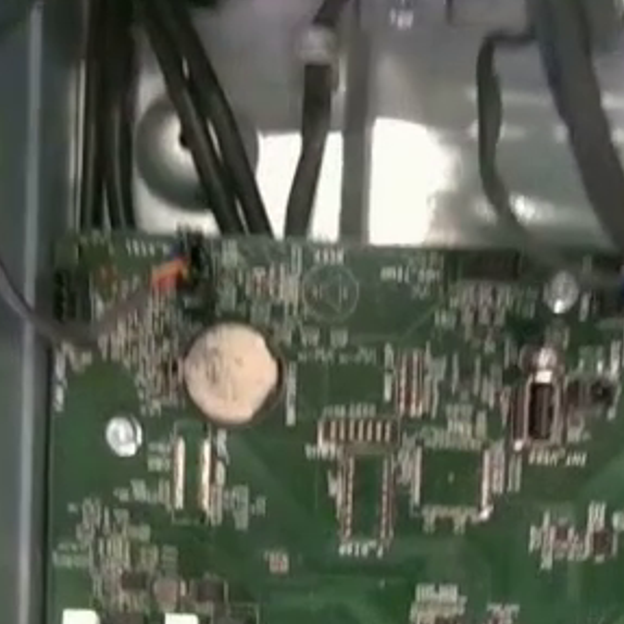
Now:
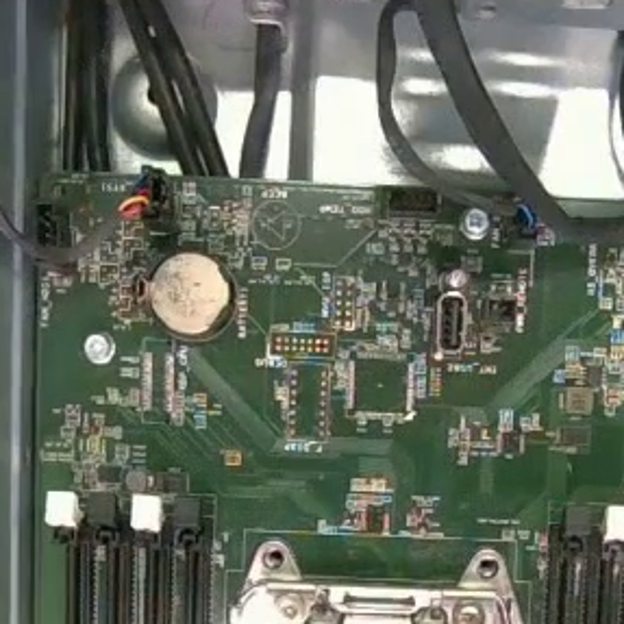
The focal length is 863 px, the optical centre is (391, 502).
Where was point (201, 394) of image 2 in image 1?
[241, 488]
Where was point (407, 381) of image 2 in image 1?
[482, 473]
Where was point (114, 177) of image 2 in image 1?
[141, 236]
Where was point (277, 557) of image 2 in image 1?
out of view
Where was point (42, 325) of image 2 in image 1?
[56, 408]
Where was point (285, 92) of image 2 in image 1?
[336, 136]
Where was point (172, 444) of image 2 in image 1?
[208, 546]
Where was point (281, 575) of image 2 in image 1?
out of view
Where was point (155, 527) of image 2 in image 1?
out of view
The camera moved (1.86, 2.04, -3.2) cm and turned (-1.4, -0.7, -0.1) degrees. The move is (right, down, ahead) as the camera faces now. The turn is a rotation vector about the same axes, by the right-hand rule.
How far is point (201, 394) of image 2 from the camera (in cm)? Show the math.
In image 1: (241, 488)
Lens distortion: small
Without the rotation = (241, 488) rotated by (1.4, 0.7, 0.1) degrees = (252, 467)
Shift in y = 467 - 394 = 73 px
Pixels from centre = 467 - 502 = -35 px
Depth = (focal length * move down - pixels from centre * move ahead) / shift = (863 * 2.04 - (-35) * (-3.2)) / 73 = (1760.52 - 112) / 73 = 1648.52 / 73 = 22.6 cm
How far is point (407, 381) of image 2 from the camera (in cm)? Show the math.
In image 1: (482, 473)
Lens distortion: small
Without the rotation = (482, 473) rotated by (1.4, 0.7, 0.1) degrees = (493, 452)
Shift in x = 493 - 407 = 86 px
Pixels from centre = 493 - 391 = 102 px
Depth = (focal length * move right - pixels from centre * move ahead) / shift = (863 * 1.86 - 102 * (-3.2)) / 86 = (1605.18 - (-326.4)) / 86 = 1931.58 / 86 = 22.5 cm
